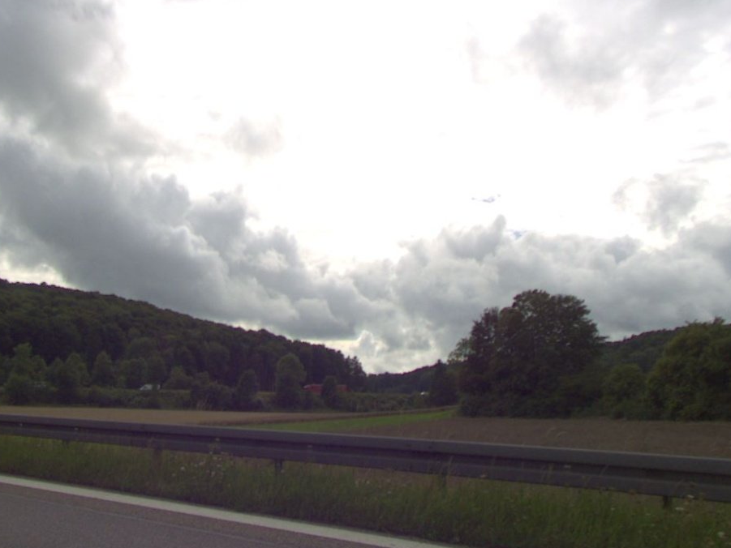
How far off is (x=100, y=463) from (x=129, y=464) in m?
0.37

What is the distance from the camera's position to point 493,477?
6864 mm

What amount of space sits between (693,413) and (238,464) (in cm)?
6804

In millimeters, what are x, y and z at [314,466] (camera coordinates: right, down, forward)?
(-551, 1962, 8366)

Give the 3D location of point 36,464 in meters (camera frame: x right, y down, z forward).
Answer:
(-4.33, 2.42, 10.04)

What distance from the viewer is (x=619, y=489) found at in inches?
254

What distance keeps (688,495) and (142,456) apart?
6289mm

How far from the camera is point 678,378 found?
80.6m

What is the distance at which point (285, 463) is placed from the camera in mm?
8499

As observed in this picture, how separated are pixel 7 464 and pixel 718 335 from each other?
81601mm

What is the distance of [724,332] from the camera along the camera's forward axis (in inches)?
3213

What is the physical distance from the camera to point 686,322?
8446 centimetres

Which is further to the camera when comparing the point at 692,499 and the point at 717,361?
the point at 717,361

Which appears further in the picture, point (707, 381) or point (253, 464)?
point (707, 381)

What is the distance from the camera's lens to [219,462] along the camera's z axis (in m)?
9.10

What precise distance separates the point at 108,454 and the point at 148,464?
103 cm

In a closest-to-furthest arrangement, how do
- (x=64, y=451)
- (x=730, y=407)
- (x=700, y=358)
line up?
(x=64, y=451)
(x=730, y=407)
(x=700, y=358)

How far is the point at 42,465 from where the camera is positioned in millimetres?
9892

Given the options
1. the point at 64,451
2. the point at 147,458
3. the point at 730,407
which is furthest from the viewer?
the point at 730,407

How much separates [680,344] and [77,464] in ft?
267

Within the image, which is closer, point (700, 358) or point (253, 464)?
point (253, 464)

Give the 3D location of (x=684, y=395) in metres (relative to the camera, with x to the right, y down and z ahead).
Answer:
(28.90, 11.06, 78.35)

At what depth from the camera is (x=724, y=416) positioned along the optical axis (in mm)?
66995
